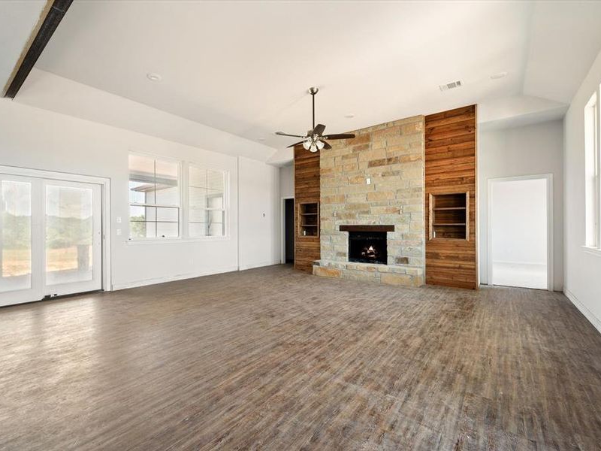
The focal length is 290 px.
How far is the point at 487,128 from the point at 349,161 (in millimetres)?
2782

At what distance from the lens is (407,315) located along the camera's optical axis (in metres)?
4.01

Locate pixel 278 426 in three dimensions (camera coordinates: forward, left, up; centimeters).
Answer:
(173, 14, -119)

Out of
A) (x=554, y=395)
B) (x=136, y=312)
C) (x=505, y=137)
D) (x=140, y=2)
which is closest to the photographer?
(x=554, y=395)

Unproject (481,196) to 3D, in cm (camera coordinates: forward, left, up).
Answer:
(628, -373, 60)

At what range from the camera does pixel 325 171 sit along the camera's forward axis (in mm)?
7491

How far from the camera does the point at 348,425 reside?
1764 mm

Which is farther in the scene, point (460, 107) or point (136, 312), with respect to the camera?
point (460, 107)

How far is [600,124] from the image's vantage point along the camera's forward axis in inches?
137

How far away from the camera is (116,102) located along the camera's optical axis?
16.1 feet

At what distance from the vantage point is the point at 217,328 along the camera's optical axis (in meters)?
3.42

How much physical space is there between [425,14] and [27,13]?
3.80m

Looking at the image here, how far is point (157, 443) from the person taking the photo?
1561mm

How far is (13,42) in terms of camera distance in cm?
286

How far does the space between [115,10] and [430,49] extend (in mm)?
3636

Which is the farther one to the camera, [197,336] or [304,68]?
[304,68]

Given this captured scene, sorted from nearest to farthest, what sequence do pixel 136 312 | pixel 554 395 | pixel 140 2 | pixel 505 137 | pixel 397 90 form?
pixel 554 395 < pixel 140 2 < pixel 136 312 < pixel 397 90 < pixel 505 137

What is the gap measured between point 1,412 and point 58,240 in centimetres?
394

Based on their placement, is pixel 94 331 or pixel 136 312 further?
pixel 136 312

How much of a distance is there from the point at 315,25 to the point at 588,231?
4.32m

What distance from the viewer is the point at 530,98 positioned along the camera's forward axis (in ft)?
17.1

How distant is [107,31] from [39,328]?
3.55 meters

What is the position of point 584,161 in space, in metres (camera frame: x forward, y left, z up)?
(4.08, -3.74, 0.85)
